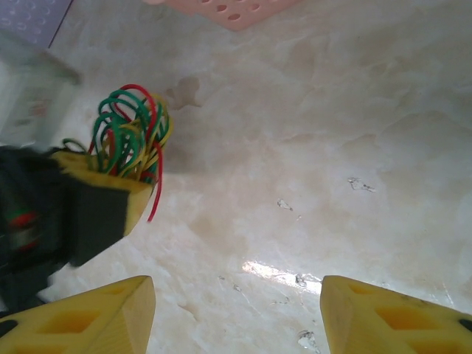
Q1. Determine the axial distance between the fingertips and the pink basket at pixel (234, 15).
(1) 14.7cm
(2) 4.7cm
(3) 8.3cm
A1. 1

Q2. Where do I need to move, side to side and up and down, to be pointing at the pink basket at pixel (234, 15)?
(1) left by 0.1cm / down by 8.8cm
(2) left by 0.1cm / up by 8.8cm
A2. 2

